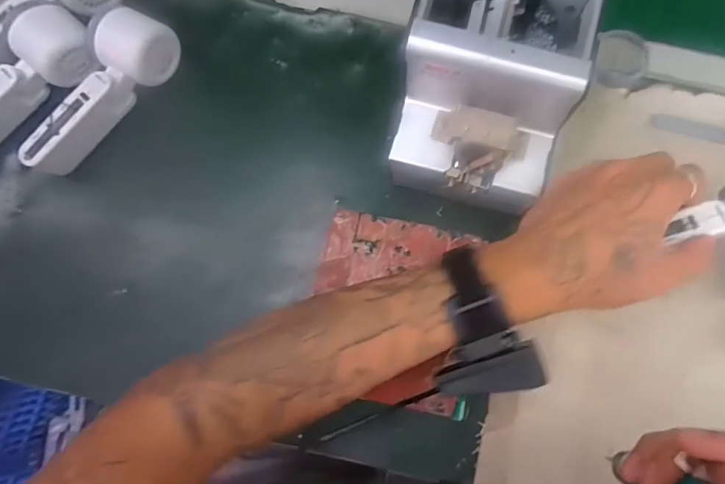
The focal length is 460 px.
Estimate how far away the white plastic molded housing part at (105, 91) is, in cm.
41.3
